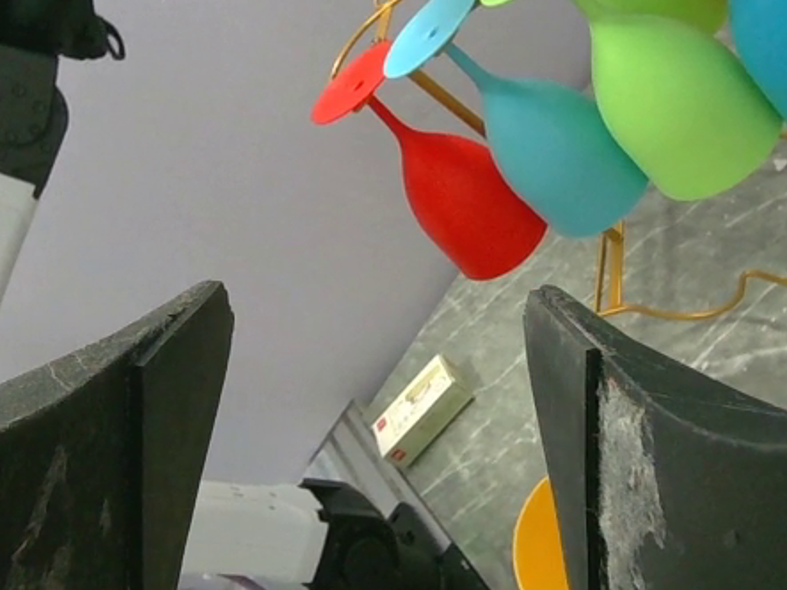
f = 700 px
(1) From this photo, how wide is the small white box at (x=436, y=395)? Report lengths in centimeters. Just the number.
Solution: 5.7
(2) Find the distance between the small white box at (x=436, y=395) and the camera. Report lengths in centimeters. Just the number.
Solution: 70.6
(3) How long is it, the small white box at (x=436, y=395)? Report lengths in centimeters. Just the number.
Solution: 11.5
